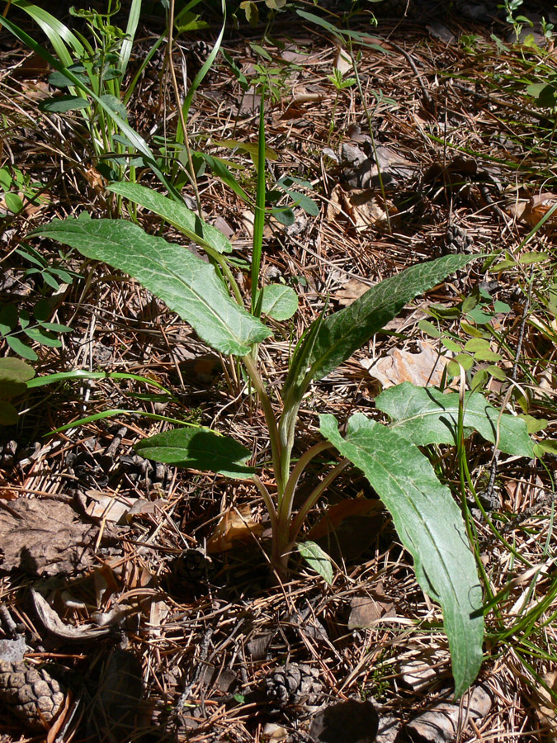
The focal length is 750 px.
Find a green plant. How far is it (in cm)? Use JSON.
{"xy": [307, 366], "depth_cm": 49.2}
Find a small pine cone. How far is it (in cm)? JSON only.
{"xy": [294, 684], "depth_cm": 48.0}
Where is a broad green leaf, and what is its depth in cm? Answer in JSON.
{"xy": [423, 532], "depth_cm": 42.3}
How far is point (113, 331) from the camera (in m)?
0.650
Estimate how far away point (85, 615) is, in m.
0.508
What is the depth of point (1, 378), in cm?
56.6
